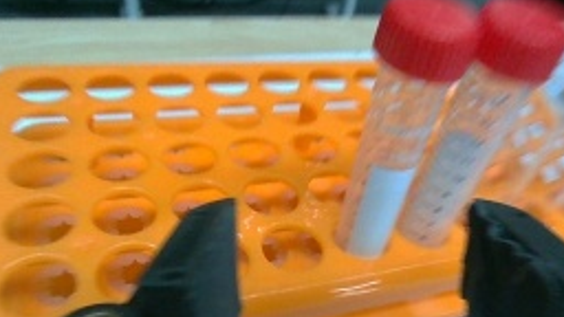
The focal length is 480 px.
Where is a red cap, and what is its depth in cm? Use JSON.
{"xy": [426, 29], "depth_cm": 9.7}
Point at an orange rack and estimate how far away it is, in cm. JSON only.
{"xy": [109, 146], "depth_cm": 15.9}
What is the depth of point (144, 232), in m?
0.14
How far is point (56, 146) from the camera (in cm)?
15.5
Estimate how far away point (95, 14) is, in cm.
157.9
